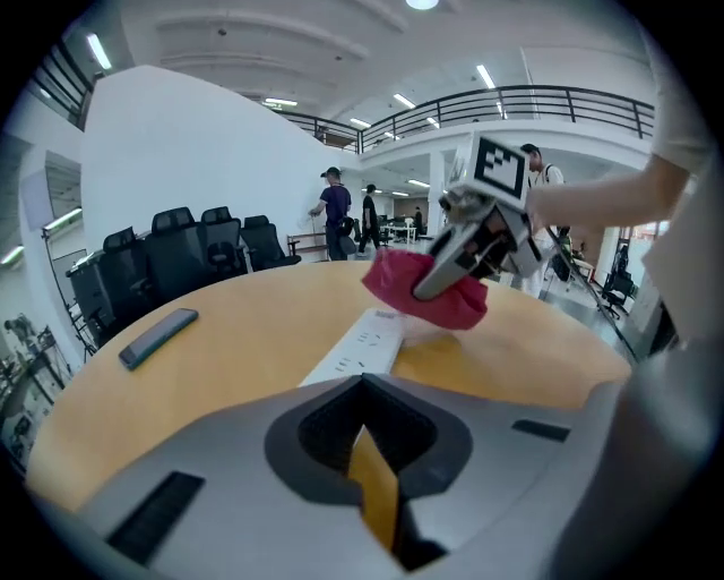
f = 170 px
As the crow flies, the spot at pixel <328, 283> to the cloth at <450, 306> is 30 cm.
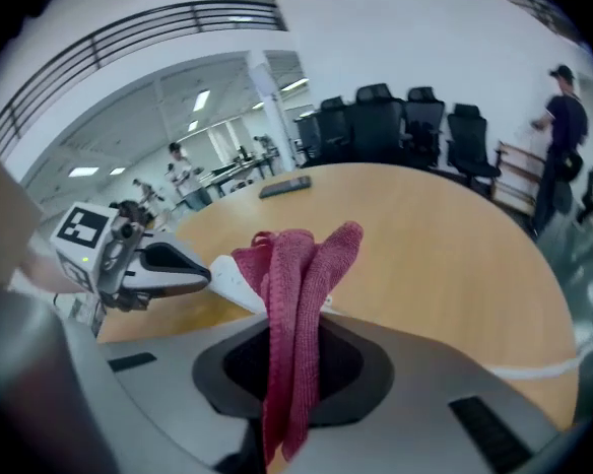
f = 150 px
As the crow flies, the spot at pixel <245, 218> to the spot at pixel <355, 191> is 29 cm.
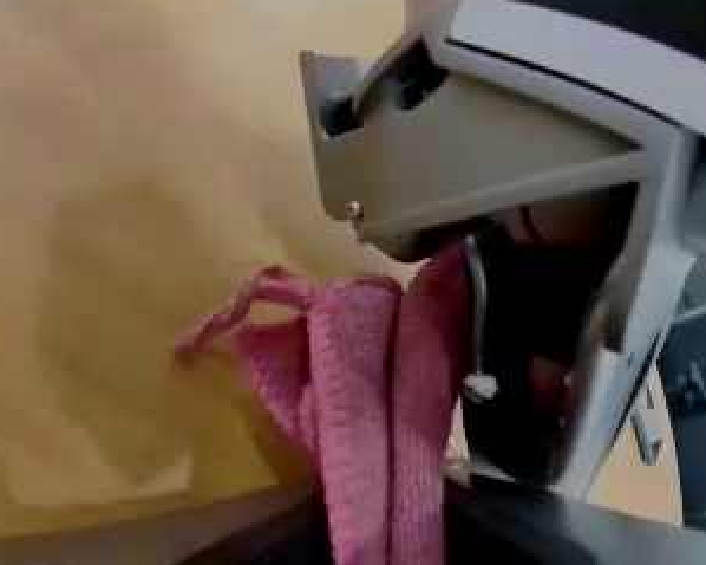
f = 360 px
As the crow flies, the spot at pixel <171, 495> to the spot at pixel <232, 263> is 11 cm.
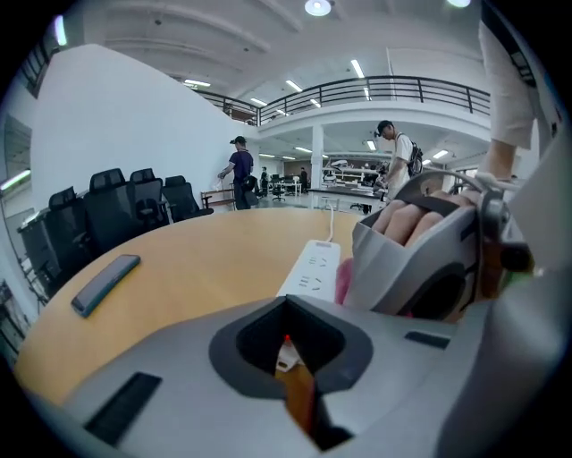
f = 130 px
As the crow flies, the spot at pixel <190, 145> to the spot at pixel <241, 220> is 267 cm.
